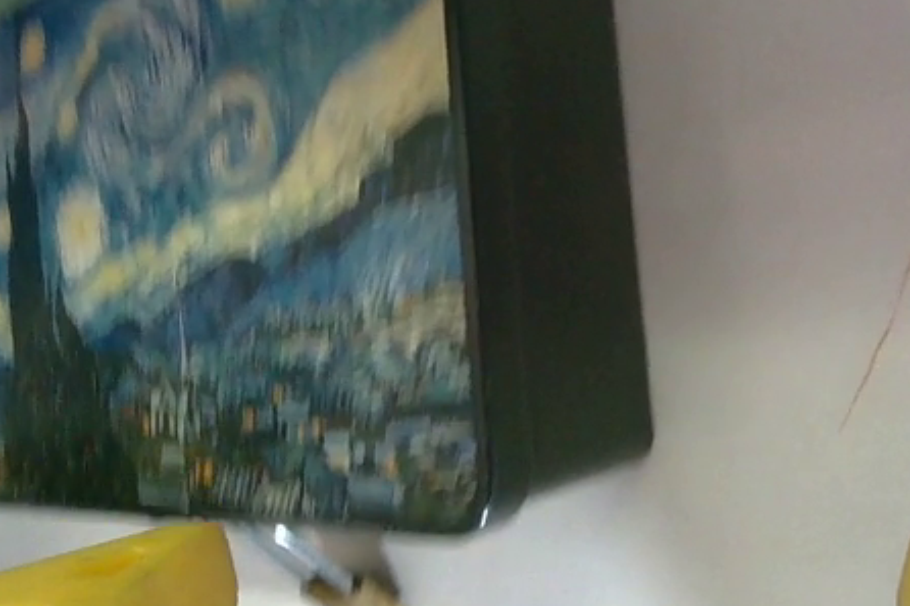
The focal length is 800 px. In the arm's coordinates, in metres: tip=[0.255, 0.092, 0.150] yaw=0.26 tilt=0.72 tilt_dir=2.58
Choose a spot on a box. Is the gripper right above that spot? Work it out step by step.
Box: pixel (300, 221)
Where the gripper would land: (832, 426)
Offset right in the picture ≈ -0.107 m
Offset up in the picture ≈ 0.052 m
Picture right, in the arm's axes = (cos(yaw), sin(yaw)) = (cos(0.26), sin(0.26)) = (0.966, 0.257)
Picture up, in the arm's axes = (-sin(yaw), cos(yaw)) = (-0.257, 0.966)
Move = offset right × picture right + offset up × picture up = -0.107 × (0.966, 0.257) + 0.052 × (-0.257, 0.966) = (-0.117, 0.023) m
New position = tip + move = (0.255, 0.092) + (-0.117, 0.023) = (0.138, 0.115) m
Length of the move = √((-0.117)² + 0.023²) = 0.119 m
Lined up (within 0.02 m)? 0.119 ≥ 0.02, so no
